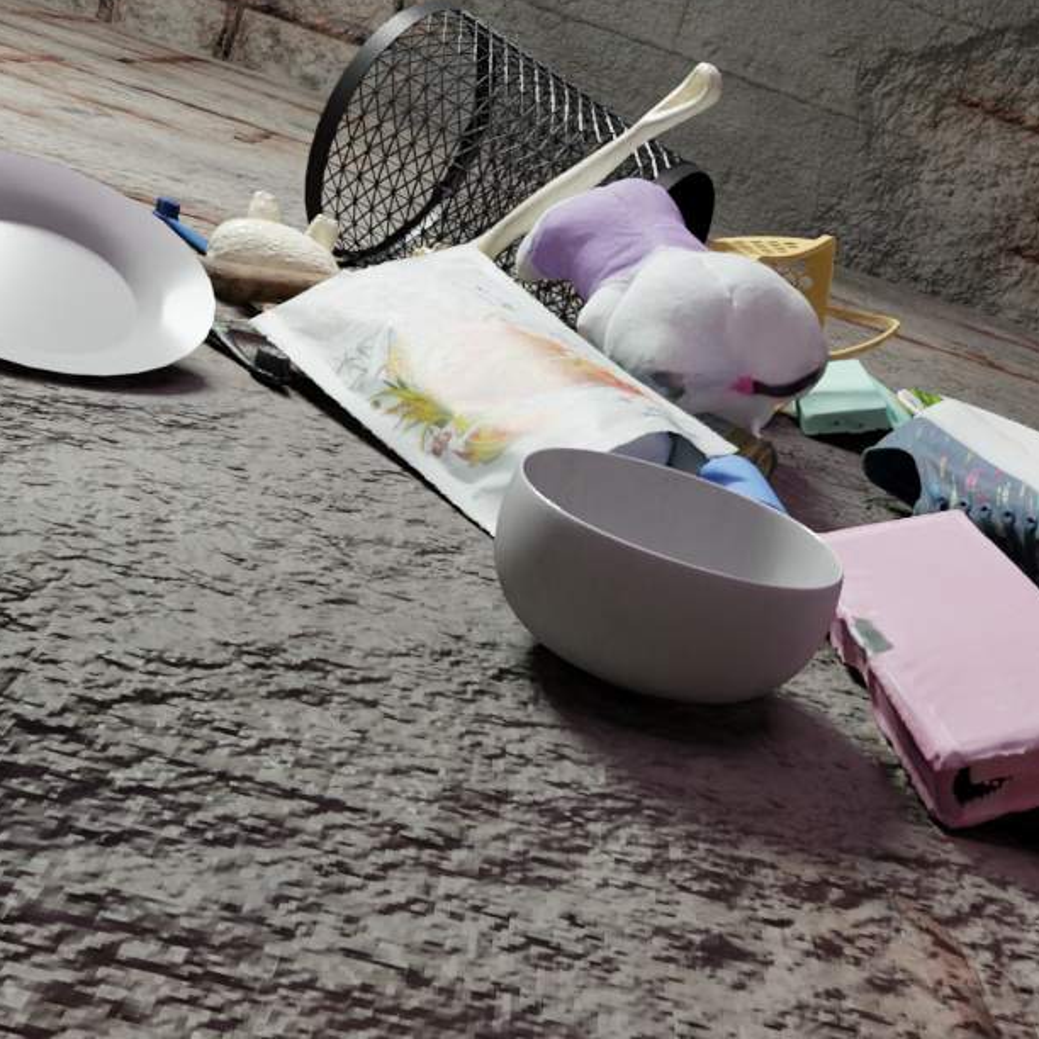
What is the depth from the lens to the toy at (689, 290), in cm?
94.1
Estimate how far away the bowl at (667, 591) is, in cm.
59.1
